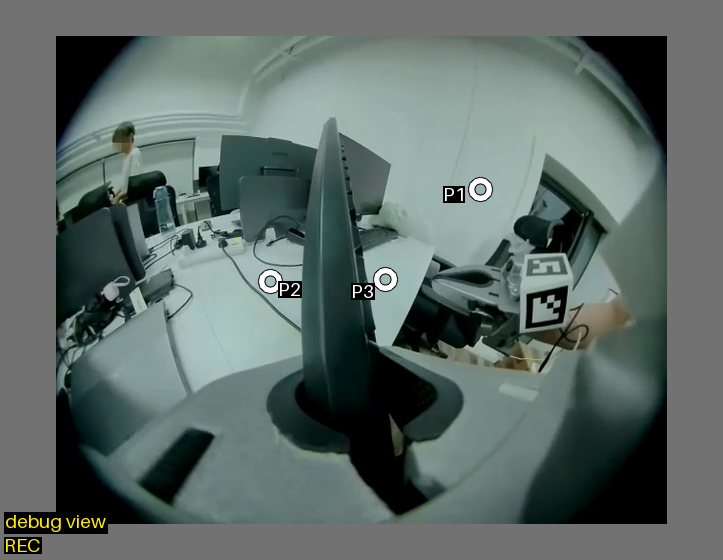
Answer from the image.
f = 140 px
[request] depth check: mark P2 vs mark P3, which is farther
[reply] Between mark P2 and mark P3, the greater distance from the camera belongs to mark P3.
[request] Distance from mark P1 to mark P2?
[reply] distance from mark P2 to mark P1 is roughly 1325 mm
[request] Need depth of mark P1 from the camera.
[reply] The distance from the camera to mark P1 is 758 mm.
